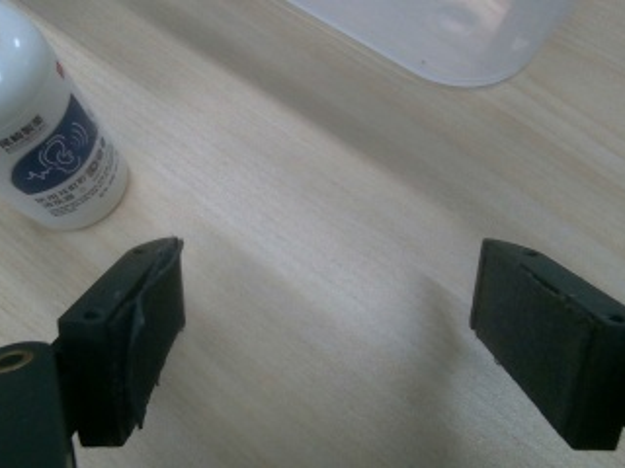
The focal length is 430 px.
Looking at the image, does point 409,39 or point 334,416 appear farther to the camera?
point 409,39

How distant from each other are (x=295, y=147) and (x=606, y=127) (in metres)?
0.10

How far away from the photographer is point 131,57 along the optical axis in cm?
13.6

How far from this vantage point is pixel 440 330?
113mm

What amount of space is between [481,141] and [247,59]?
0.263 ft

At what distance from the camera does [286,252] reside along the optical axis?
0.12m

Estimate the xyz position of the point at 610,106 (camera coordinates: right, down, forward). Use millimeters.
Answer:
(99, -43, 146)

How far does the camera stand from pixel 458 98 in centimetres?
14.1

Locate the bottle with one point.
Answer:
(22, 125)

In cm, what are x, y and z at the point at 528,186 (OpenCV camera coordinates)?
(6.5, -1.5, 13.2)

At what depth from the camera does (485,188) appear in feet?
0.43

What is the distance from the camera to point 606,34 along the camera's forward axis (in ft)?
0.52

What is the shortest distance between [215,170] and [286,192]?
0.02 metres

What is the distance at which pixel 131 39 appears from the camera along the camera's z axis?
138 millimetres

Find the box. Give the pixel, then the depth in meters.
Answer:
[450,38], 0.151 meters

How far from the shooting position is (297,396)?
10.5 cm

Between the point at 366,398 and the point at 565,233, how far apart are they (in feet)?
0.25

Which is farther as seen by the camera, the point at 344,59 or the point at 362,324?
the point at 344,59

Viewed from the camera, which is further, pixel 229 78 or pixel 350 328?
pixel 229 78
